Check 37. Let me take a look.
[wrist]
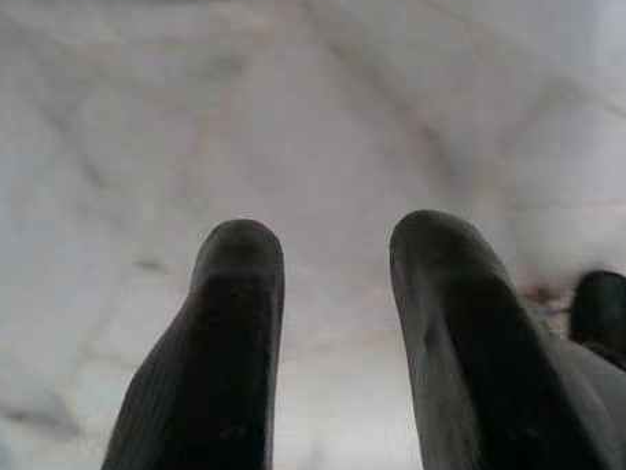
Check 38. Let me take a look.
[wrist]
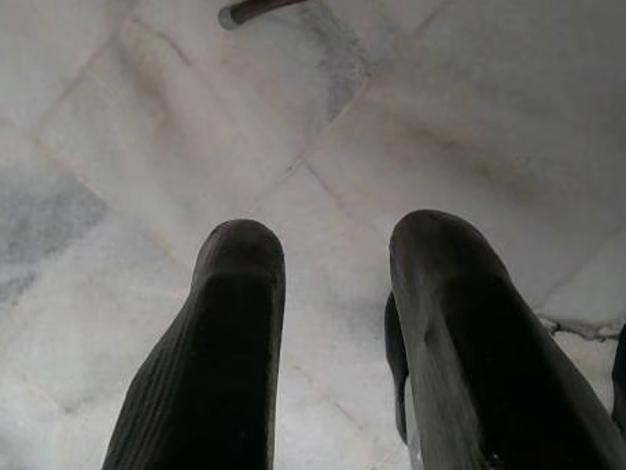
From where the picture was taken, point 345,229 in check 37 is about 24.9 inches away.
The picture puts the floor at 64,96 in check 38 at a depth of 26.1 inches.
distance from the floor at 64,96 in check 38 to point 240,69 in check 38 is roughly 8.6 inches
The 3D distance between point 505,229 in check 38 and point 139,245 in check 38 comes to 16.8 inches.
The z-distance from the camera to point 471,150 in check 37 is 24.2 inches.
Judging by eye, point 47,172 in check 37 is 27.0 inches from the camera.
